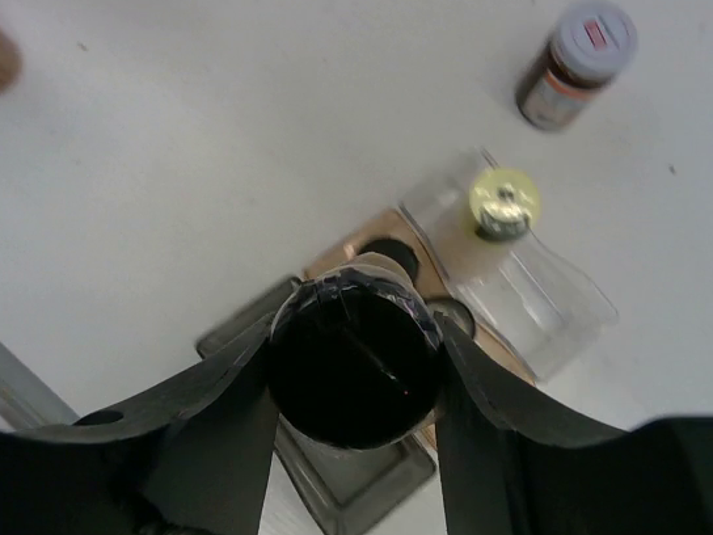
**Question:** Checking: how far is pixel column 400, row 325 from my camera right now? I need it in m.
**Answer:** Maybe 0.120 m.

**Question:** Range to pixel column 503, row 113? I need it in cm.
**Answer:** 45.3 cm or so.

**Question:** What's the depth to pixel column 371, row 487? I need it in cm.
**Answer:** Its depth is about 37.8 cm.

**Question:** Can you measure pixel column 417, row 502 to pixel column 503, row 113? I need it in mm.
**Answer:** Somewhere around 334 mm.

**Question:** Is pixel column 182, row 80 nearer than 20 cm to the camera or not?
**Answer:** nope

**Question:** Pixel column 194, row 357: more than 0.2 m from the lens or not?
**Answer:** yep

